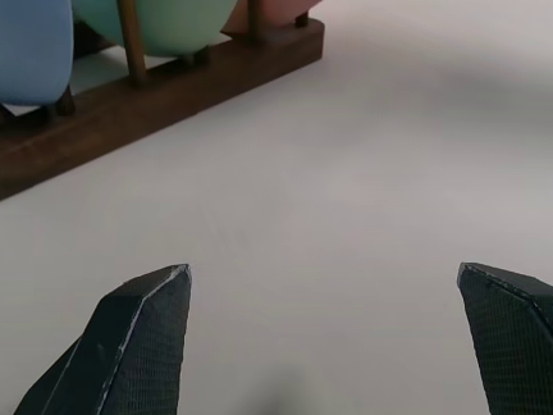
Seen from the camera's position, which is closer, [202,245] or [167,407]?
[167,407]

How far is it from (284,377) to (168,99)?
0.158 meters

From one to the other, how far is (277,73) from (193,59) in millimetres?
51

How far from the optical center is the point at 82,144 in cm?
22.4

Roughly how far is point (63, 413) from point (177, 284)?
1.55 inches

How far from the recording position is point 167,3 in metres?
0.220

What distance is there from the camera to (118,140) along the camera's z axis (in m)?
0.237

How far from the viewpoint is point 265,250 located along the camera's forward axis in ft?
0.591

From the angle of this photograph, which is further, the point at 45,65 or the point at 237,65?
the point at 237,65

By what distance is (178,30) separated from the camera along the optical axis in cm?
23.3

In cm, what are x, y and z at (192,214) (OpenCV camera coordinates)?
(-3.3, 0.3, 19.9)

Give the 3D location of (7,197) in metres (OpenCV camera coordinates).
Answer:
(-0.110, -0.004, 0.207)

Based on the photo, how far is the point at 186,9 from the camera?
8.85 inches

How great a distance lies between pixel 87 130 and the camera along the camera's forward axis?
0.224 m

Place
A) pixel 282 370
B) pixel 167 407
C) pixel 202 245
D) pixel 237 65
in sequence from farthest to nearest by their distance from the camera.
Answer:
pixel 237 65, pixel 202 245, pixel 282 370, pixel 167 407

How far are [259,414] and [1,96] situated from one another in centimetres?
15.9

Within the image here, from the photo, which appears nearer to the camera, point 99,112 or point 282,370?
point 282,370

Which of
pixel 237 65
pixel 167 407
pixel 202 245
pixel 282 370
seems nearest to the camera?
pixel 167 407

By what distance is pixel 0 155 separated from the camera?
0.661 ft

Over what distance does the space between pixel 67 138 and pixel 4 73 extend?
3.7 centimetres

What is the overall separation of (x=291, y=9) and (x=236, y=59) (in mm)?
43

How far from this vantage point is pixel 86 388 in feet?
0.204

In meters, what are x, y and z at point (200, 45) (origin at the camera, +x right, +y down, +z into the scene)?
(-0.037, -0.078, 0.248)
